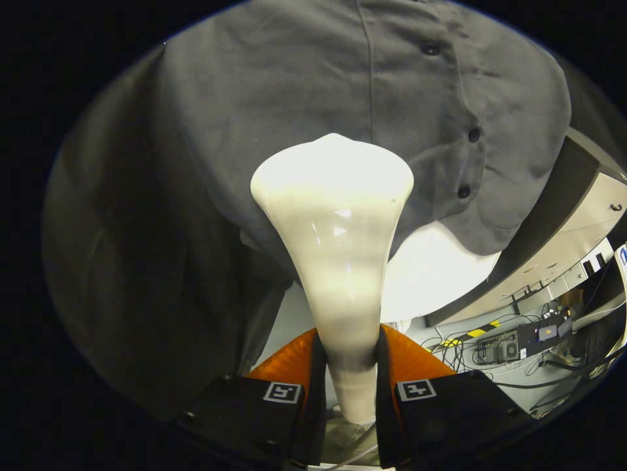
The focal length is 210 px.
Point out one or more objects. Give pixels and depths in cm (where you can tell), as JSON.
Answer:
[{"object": "black box", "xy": [541, 333]}, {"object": "yellow-black striped strip", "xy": [473, 333], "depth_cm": 86.7}, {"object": "cream-white garment steamer", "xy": [335, 222]}, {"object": "pale cabinet", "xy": [573, 235]}, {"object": "hanging grey shirt", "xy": [293, 98], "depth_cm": 13.6}, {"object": "dark button", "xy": [430, 48]}]

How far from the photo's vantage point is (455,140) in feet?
0.456

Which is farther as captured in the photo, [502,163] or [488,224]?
[488,224]

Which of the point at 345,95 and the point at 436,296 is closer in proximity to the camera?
the point at 345,95

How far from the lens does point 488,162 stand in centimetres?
16.0

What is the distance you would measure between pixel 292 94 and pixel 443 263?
1.023 ft

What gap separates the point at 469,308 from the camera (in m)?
0.559

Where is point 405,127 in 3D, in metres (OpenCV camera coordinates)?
(0.071, -0.103, 0.143)

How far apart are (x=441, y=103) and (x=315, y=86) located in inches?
4.02

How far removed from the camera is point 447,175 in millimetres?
169

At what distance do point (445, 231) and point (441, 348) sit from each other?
3.588 feet

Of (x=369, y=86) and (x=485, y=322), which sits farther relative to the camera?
(x=485, y=322)

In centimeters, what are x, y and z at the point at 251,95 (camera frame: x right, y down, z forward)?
(-5.9, -13.1, 13.5)

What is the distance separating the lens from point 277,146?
16.9 centimetres

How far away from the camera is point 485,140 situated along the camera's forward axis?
0.459 feet

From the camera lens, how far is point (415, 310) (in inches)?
13.92

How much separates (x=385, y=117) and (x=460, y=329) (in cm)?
125.6

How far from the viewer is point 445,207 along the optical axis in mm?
200
